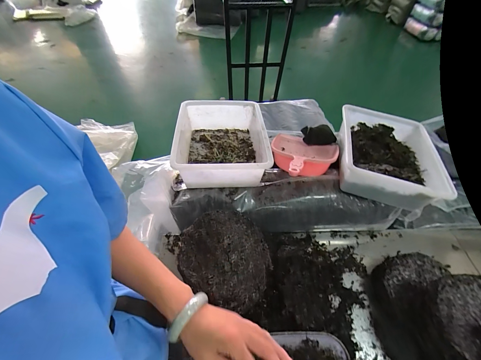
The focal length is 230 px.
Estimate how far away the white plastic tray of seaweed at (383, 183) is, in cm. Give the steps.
Opposite edges: (339, 186), (455, 187)
True span ≈ 36.3 cm
Span in pixels = √((455 - 339)² + (187 - 186)²) = 116 px
Depth = focal length × true span / span in pixels = 230 × 36.3 / 116 = 72.0 cm
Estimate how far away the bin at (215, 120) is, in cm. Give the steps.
Opposite edges: (170, 155), (272, 155)
True span ≈ 33.8 cm
Span in pixels = 272 - 170 = 102 px
Depth = focal length × true span / span in pixels = 230 × 33.8 / 102 = 76.2 cm
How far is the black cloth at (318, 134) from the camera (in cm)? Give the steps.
Opposite edges: (302, 139), (335, 135)
True span ≈ 11.6 cm
Span in pixels = √((335 - 302)² + (139 - 135)²) = 33 px
Depth = focal length × true span / span in pixels = 230 × 11.6 / 33 = 80.8 cm
